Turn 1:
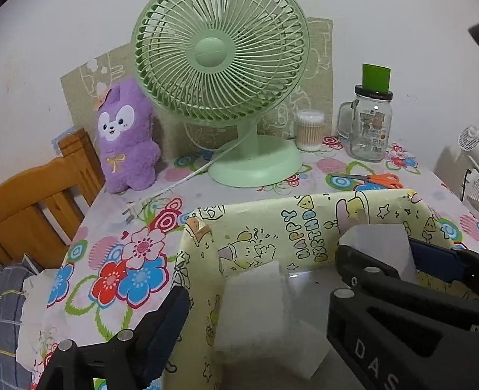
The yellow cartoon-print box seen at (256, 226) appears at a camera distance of 17.5 cm.
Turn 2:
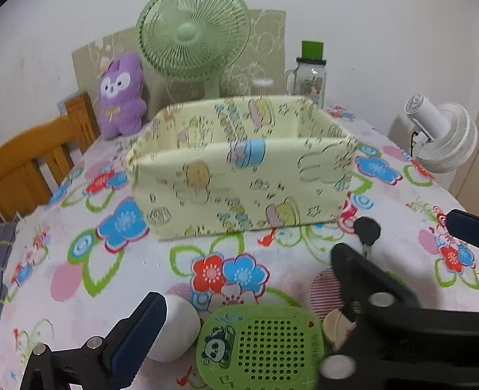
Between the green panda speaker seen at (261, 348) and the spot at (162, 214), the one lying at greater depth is the spot at (162, 214).
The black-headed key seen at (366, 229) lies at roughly 21.6 cm from the camera.
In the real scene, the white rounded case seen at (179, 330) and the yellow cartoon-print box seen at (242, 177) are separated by 12.6 cm, point to point.
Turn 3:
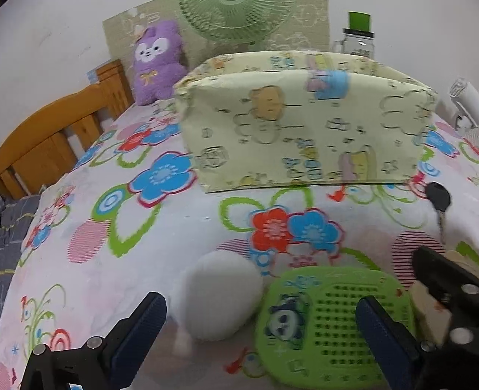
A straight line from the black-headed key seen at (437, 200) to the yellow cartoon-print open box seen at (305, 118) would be 14.9 cm long.
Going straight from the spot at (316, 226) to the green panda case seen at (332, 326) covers 7.7 cm.
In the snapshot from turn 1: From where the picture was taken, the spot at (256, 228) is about 17.6 cm away.
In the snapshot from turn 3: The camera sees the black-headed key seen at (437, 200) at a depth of 15.4 cm.
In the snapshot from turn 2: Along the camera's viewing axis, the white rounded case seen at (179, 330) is 13.8 cm out.
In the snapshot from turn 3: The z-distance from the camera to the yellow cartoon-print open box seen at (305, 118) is 14.4 cm.
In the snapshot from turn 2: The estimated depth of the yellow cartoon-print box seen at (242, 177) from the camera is 18.1 cm.
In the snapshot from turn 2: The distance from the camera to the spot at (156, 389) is 11.3 cm.
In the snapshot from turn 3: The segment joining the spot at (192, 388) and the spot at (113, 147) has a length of 36.7 cm.
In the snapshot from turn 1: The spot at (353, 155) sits 40.5 cm from the camera.
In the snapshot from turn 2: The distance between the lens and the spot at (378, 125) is 71.4 cm.
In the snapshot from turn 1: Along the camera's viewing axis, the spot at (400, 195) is 16.2 cm out.
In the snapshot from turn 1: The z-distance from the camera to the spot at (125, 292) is 23.4 cm.
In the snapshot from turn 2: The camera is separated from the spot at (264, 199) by 19.7 cm.
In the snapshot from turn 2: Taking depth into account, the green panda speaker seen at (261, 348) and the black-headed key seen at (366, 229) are 16.6 cm apart.
